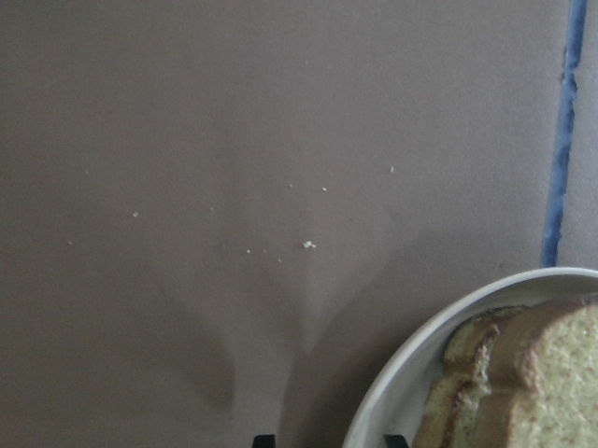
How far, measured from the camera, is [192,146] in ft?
0.54

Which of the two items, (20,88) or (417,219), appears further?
(417,219)

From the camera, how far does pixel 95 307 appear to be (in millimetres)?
158

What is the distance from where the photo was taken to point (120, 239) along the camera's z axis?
0.16 metres

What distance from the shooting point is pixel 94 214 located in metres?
0.16

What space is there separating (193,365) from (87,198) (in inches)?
2.91

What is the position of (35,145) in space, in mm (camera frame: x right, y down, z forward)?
(-92, -29, 151)

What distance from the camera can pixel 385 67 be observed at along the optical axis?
0.18m

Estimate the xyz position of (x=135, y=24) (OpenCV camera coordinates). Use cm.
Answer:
(-6.0, -7.4, 15.9)

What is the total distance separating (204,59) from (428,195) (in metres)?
0.11

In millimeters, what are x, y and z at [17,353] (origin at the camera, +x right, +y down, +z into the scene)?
(-99, 45, 152)

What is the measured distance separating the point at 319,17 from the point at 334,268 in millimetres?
103

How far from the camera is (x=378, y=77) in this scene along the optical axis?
184 mm

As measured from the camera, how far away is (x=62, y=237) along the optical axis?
0.507 ft

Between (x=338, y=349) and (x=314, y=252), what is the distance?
43mm

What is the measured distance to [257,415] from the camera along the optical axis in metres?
0.17

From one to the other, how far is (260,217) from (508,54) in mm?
139

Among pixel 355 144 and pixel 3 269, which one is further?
pixel 355 144

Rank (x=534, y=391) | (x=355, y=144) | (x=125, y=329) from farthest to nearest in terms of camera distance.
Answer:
(x=355, y=144) → (x=125, y=329) → (x=534, y=391)

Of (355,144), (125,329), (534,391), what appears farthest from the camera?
(355,144)

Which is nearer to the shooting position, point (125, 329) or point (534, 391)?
point (534, 391)

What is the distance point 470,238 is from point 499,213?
1.9cm

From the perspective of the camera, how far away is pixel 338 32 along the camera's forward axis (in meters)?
0.18
